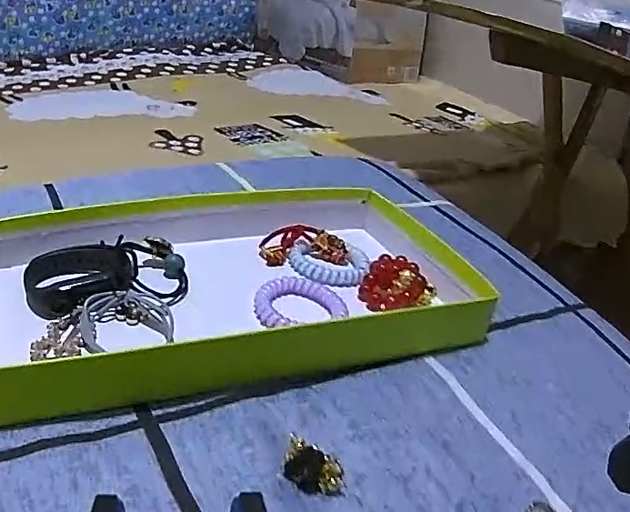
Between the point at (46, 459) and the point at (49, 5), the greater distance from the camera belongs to the point at (49, 5).
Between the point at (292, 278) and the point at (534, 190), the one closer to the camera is the point at (292, 278).
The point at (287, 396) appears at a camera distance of 25.2cm.
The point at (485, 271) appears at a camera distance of 40.8cm.
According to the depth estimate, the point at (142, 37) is 141.1cm from the camera.
